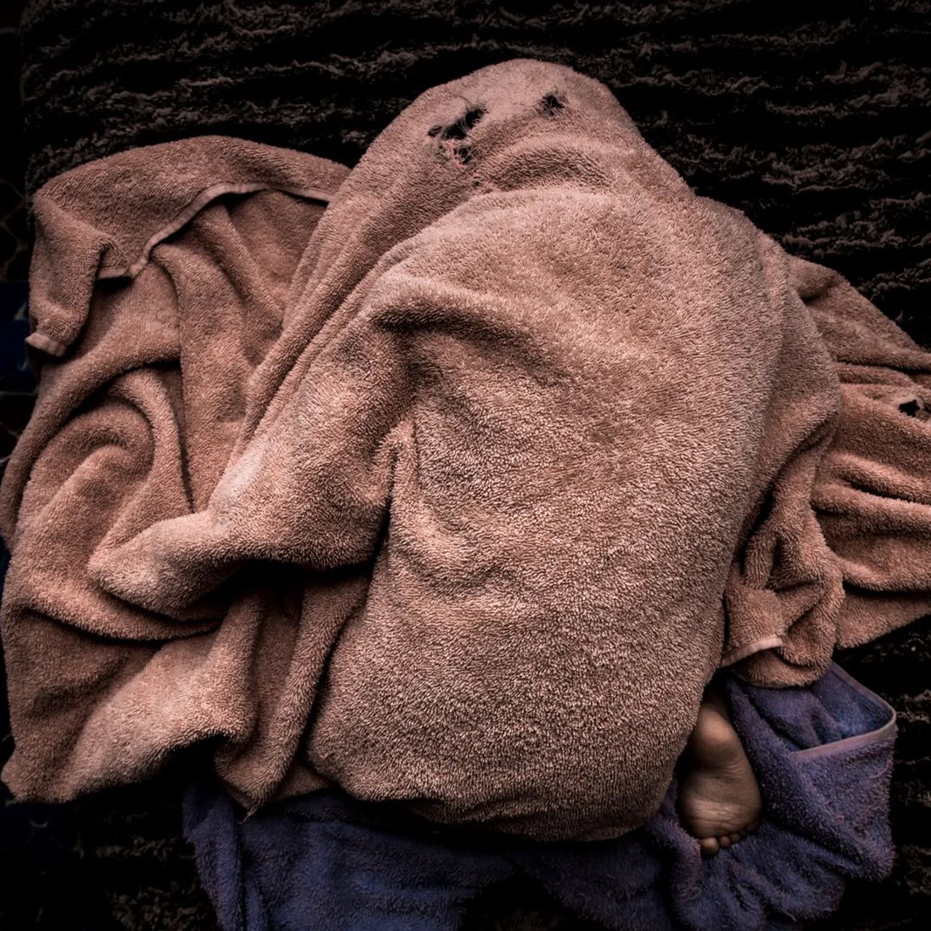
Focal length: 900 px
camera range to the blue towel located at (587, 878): 0.714 meters
